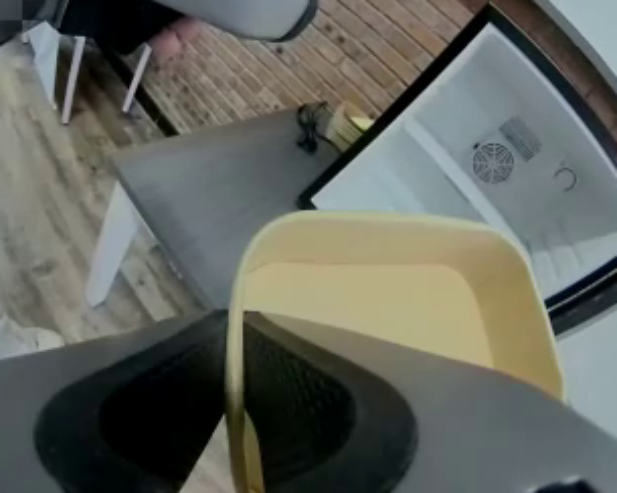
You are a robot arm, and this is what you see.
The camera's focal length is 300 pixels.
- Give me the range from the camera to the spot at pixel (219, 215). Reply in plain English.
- Depth: 50 cm.
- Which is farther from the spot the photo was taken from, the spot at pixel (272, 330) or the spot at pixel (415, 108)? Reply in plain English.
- Farther: the spot at pixel (415, 108)
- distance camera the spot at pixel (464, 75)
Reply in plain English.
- Maybe 54 cm.
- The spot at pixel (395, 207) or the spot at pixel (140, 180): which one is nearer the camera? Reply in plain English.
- The spot at pixel (140, 180) is the nearer one.
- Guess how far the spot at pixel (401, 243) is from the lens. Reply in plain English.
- It's about 16 cm away.
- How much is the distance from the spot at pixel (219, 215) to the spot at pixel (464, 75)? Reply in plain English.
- Looks like 56 cm.
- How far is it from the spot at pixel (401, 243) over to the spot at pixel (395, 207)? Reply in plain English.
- Approximately 45 cm.
